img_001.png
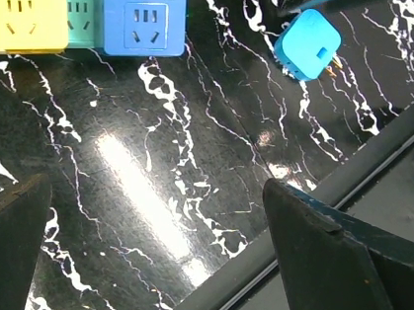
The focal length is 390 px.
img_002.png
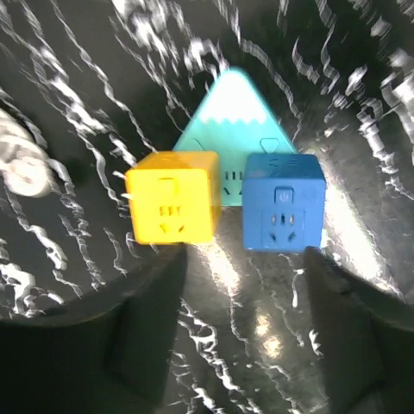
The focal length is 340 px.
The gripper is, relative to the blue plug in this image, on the left.
